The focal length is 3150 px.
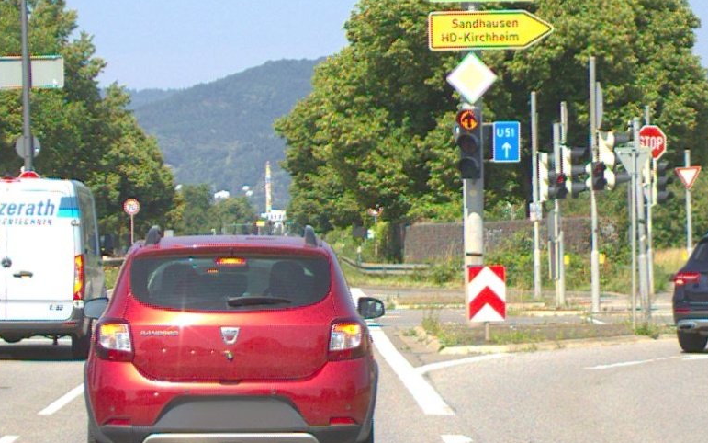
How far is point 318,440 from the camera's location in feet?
59.1

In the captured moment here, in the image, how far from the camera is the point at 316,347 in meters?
18.1

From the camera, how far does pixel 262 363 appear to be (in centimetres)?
1808

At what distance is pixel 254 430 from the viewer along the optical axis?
18014 millimetres

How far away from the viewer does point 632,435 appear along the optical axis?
2417cm

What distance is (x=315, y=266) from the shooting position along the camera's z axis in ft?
60.7

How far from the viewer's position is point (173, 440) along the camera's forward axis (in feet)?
59.2

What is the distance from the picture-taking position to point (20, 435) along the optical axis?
945 inches
